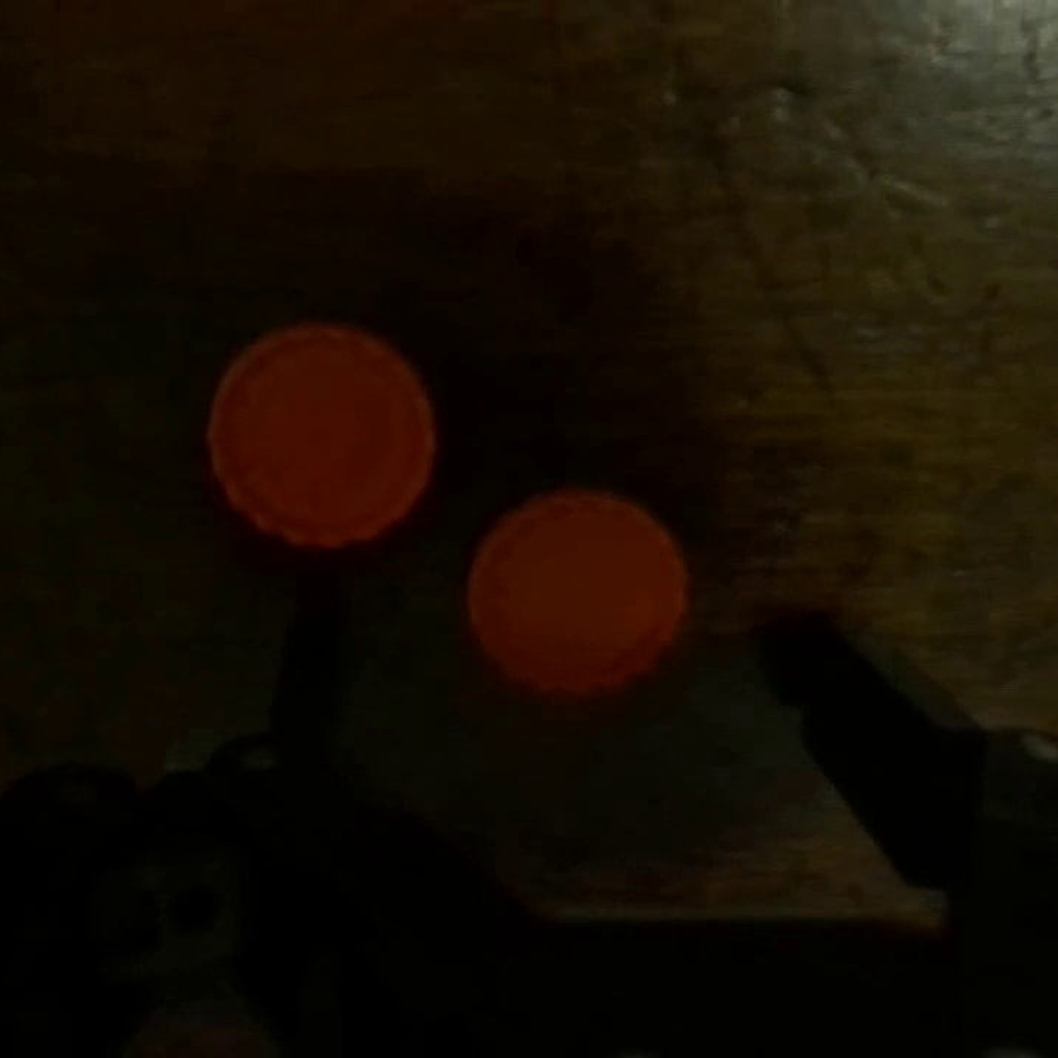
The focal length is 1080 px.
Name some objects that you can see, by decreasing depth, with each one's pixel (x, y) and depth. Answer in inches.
red bottle cap: [572, 592], 6.1 in
red bottle cap: [321, 437], 5.9 in

